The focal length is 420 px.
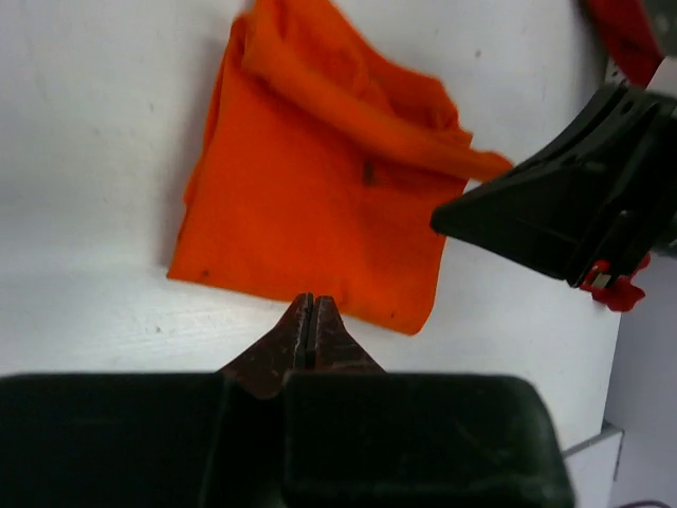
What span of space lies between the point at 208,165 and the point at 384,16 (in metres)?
0.20

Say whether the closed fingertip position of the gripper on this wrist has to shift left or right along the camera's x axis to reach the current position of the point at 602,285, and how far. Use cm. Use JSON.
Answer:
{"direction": "right", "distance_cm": 15.3}

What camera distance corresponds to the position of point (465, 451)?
0.03 m

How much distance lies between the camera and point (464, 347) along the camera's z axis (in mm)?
448

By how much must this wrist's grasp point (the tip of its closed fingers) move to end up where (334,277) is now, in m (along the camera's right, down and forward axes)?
(0.009, -0.002, 0.172)

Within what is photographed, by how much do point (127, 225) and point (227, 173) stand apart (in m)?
0.07

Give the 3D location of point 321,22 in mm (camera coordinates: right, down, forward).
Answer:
(-7, -162, 283)

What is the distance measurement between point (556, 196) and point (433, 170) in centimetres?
13.2

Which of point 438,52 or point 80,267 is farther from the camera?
point 438,52

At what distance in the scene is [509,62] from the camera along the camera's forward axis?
0.42 meters

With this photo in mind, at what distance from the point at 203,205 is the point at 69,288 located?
0.09 metres

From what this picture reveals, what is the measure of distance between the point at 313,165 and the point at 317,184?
0.01 metres

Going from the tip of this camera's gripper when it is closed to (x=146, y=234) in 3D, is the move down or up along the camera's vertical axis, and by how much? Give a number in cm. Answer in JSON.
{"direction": "up", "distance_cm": 3.2}

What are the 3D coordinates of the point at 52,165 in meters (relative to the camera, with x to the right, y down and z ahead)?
(-0.157, -0.052, 0.231)

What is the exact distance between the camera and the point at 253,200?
278 millimetres

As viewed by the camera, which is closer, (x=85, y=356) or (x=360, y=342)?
(x=85, y=356)

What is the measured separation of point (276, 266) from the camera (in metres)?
0.29

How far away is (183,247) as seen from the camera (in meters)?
0.25

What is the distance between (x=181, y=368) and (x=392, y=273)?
0.18 metres

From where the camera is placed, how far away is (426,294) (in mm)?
366

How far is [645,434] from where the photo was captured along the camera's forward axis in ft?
2.18

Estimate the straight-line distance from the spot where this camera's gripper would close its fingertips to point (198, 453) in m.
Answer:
0.12

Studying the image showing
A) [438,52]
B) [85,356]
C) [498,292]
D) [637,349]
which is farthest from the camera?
[637,349]

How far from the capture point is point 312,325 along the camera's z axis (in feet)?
0.36

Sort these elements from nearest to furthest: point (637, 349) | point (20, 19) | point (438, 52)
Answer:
point (20, 19)
point (438, 52)
point (637, 349)

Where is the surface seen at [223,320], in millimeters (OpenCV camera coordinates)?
(-77, 45, 299)

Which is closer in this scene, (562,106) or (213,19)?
(213,19)
